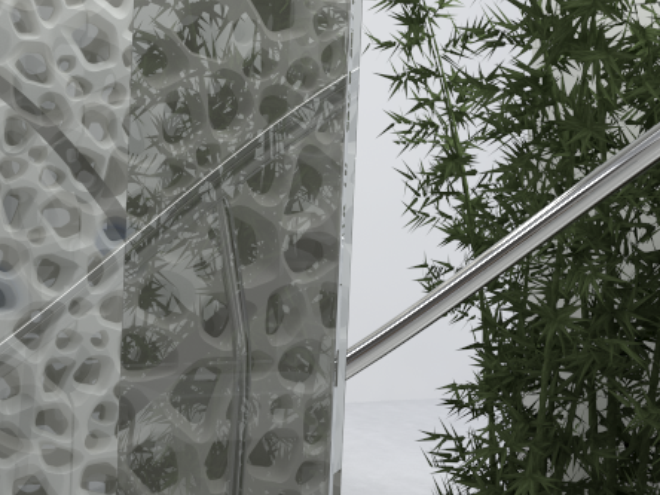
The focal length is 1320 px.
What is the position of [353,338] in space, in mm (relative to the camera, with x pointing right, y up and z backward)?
(171, -670, -9734)

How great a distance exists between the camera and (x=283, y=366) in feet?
5.38

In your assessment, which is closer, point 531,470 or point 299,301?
point 299,301

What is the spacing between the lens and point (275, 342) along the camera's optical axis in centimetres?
163

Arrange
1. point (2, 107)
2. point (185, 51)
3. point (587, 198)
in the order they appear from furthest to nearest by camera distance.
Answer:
point (587, 198)
point (185, 51)
point (2, 107)

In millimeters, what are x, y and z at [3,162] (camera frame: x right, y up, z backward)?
(-358, 93, -1456)

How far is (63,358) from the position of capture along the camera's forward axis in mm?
1502

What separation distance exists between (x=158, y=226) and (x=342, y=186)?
25 cm

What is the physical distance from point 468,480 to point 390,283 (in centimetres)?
536

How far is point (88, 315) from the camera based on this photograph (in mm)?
1513

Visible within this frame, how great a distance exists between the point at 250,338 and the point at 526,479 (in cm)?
262

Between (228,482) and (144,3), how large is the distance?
1.91 ft

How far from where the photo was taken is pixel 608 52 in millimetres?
3836

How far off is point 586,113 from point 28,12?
2679 millimetres

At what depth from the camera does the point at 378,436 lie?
27.8 feet

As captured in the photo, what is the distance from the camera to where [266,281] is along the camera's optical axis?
1.62 metres

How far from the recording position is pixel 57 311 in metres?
1.49

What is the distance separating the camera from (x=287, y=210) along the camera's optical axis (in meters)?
1.63

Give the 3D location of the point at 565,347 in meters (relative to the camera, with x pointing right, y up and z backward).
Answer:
(0.81, -0.34, -4.51)

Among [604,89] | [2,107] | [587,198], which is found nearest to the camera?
[2,107]

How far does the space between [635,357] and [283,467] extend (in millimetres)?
2573

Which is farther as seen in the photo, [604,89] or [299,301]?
[604,89]

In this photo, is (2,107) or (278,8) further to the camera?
(278,8)
